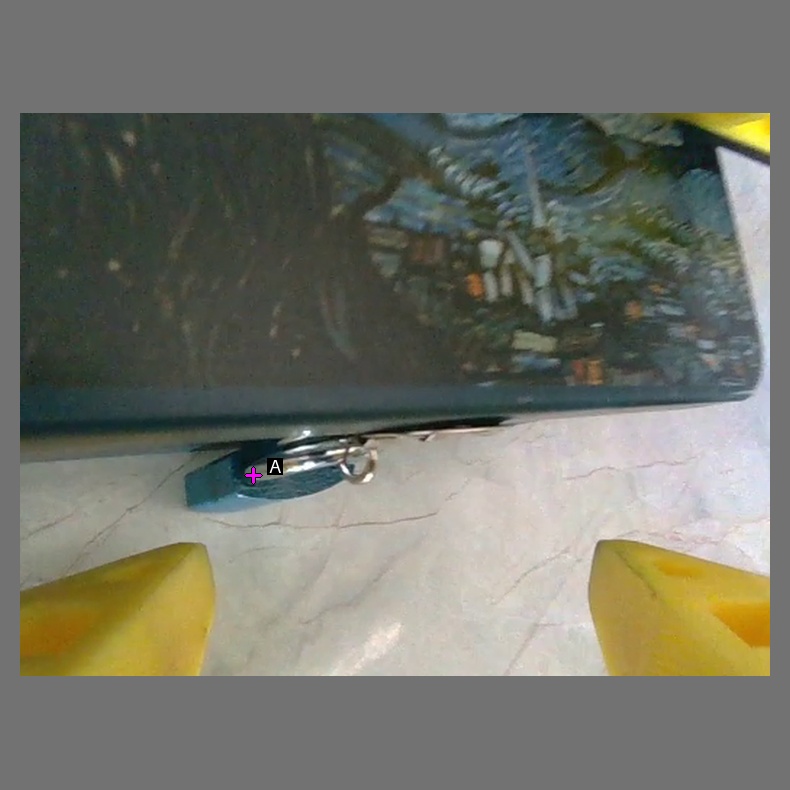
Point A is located 3 cm from the end effector's fingertips.
